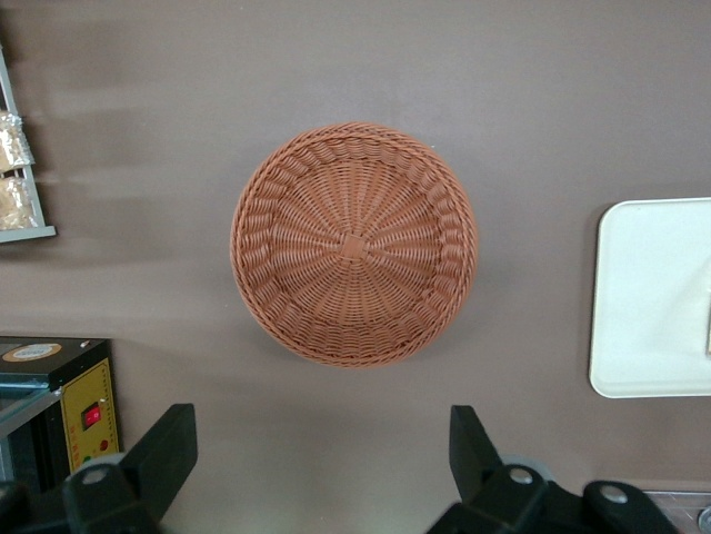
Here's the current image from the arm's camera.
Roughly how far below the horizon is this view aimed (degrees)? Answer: 79
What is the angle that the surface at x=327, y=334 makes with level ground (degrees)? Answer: 45
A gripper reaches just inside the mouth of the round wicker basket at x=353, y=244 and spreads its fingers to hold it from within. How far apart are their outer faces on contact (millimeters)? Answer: 275
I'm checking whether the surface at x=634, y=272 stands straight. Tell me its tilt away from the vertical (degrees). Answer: 90
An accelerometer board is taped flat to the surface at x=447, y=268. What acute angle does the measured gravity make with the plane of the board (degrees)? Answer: 37
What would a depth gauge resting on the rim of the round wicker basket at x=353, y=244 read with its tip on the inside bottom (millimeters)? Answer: 46
